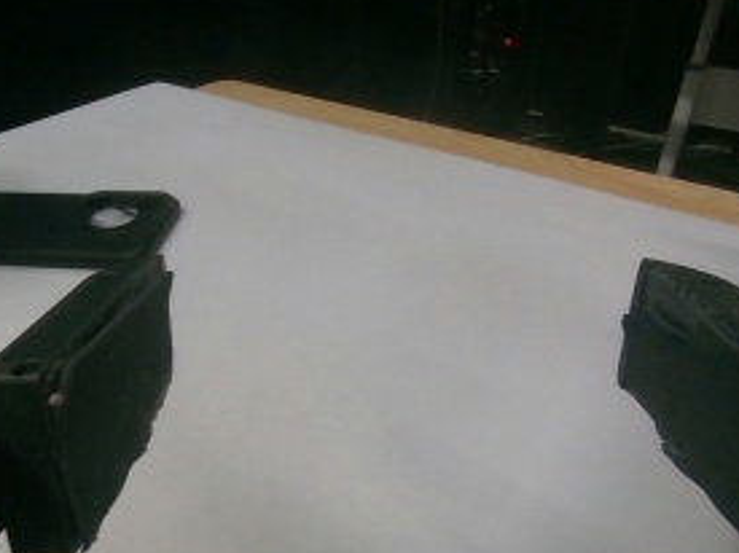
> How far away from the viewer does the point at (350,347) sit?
27.7 centimetres
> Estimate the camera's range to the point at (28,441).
6.2 centimetres
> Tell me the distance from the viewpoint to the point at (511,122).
213.4 centimetres
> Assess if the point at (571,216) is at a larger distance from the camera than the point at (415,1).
nope
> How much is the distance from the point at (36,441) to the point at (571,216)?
36.6 centimetres
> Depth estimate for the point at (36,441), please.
6.2 centimetres
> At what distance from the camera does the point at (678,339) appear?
8.4 centimetres
